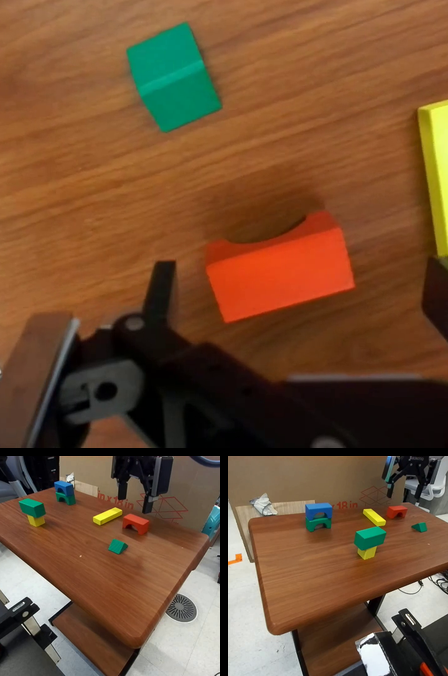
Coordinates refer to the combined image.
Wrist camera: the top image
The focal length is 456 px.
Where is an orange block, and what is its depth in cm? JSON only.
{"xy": [284, 277], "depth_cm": 20.0}
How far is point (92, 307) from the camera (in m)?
0.240
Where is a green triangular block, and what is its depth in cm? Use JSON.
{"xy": [176, 78], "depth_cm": 18.6}
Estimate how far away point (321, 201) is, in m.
0.221
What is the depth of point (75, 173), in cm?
21.8
